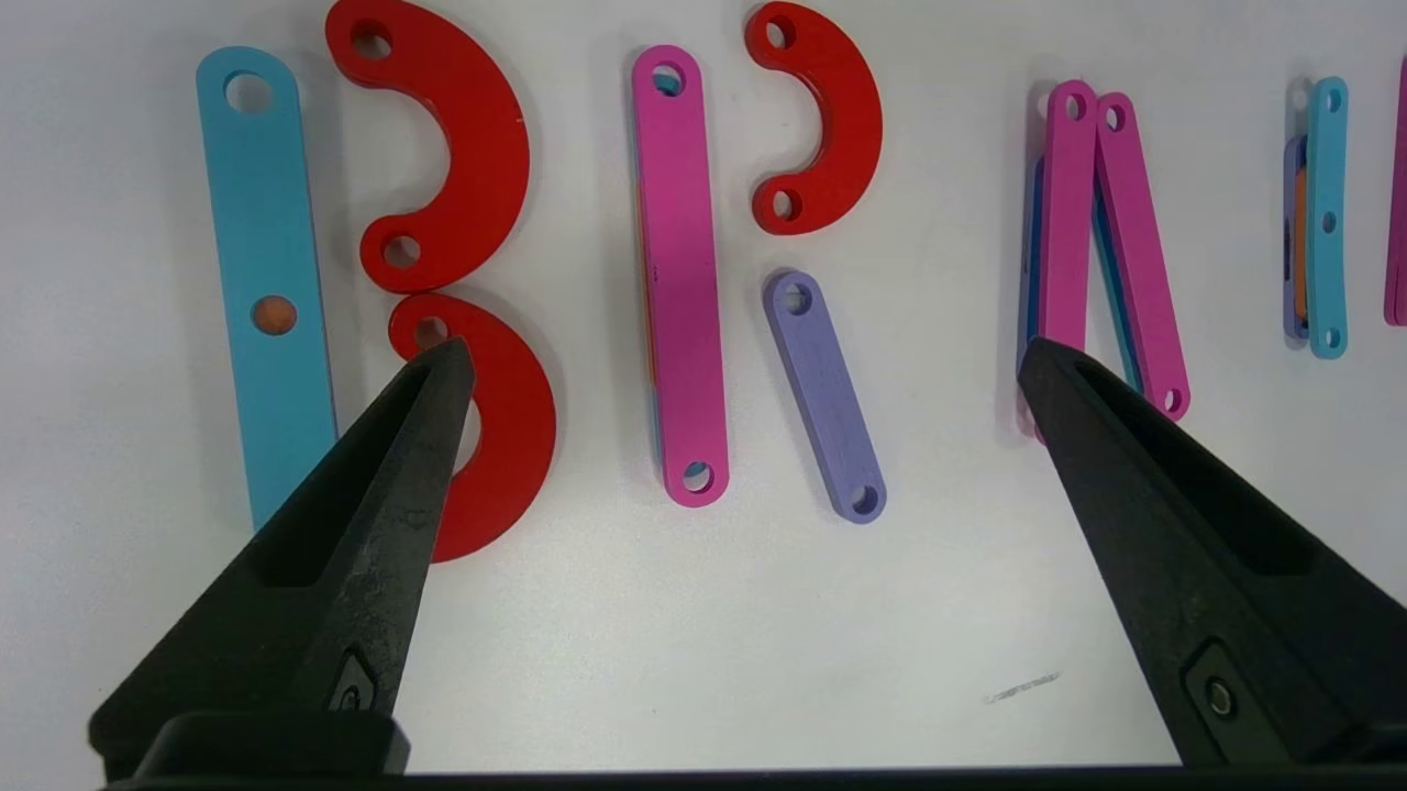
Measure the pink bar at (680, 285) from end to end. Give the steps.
Actual size ≈ 13.2 cm
Edge pixels: (664, 47), (696, 506)
Apparent size = sqrt((696 - 664)^2 + (506 - 47)^2) = 460 px
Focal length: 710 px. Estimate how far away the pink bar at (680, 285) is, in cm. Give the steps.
Depth = focal length * actual size / apparent size = 710 * 13.2 / 460 = 20.4 cm
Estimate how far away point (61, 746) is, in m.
0.168
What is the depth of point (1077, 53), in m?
0.260
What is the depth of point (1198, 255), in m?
0.292
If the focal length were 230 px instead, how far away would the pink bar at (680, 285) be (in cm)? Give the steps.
Depth = focal length * actual size / apparent size = 230 * 13.2 / 460 = 6.6 cm
